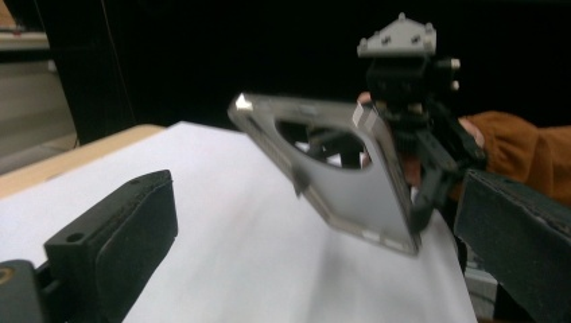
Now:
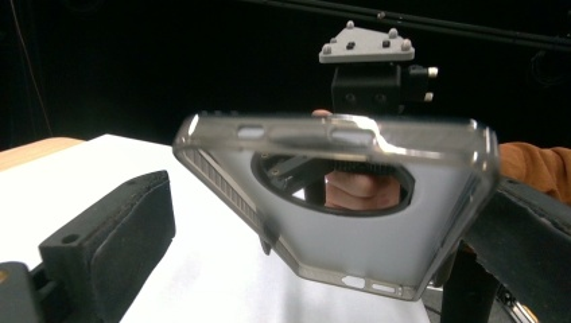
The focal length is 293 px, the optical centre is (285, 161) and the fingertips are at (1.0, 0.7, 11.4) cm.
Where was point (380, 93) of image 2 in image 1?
[405, 82]
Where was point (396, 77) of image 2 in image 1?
[421, 69]
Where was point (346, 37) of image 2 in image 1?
[389, 31]
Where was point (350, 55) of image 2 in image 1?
[382, 51]
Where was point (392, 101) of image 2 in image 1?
[416, 89]
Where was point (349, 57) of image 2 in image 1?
[381, 52]
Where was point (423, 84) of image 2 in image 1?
[448, 74]
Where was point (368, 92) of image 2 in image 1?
[396, 81]
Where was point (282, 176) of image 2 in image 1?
[321, 144]
